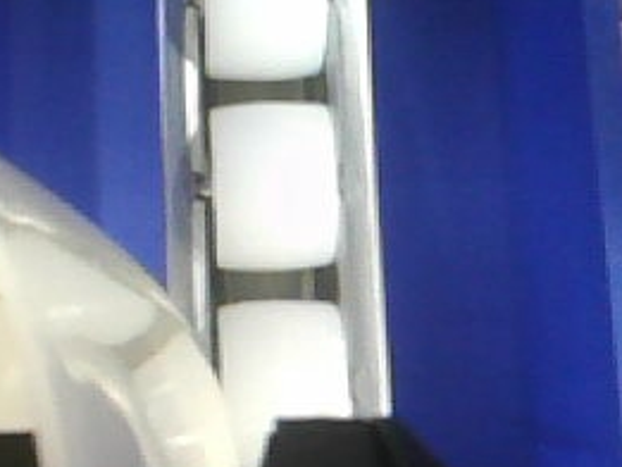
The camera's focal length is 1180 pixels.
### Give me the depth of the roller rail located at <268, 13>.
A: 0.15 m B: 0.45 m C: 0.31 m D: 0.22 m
D: 0.22 m

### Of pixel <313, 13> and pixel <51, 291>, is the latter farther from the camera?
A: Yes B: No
B: No

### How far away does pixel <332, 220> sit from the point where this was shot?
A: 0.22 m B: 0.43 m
A: 0.22 m

